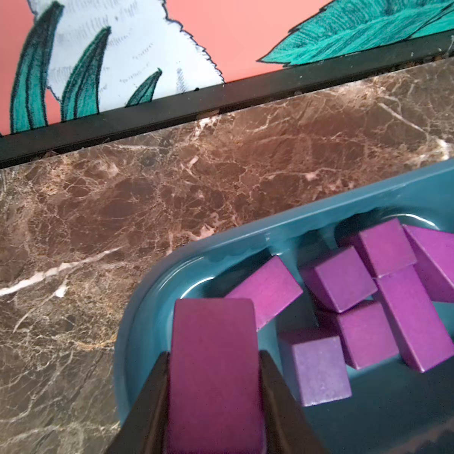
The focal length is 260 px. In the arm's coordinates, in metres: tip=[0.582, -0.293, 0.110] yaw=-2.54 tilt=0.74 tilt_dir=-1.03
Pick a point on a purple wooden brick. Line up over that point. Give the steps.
Purple wooden brick: at (235, 426)
Going straight down, the gripper lands at: (215, 364)
Offset right in the picture ≈ 0.004 m
Offset up in the picture ≈ -0.010 m
Picture right, in the arm's axes = (cos(yaw), sin(yaw)) = (cos(-2.54), sin(-2.54)) = (-0.824, -0.566)
Picture up, in the arm's axes = (-sin(yaw), cos(yaw)) = (0.566, -0.824)
Move = offset right * picture right + offset up * picture up = 0.004 * (-0.824, -0.566) + (-0.010) * (0.566, -0.824) = (-0.009, 0.006) m
Target = tip + move = (0.582, -0.293) + (-0.009, 0.006) = (0.573, -0.287) m
Length of the move = sqrt((-0.009)^2 + 0.006^2) = 0.011 m
Lined up already (within 0.02 m)? 0.011 < 0.02, so yes
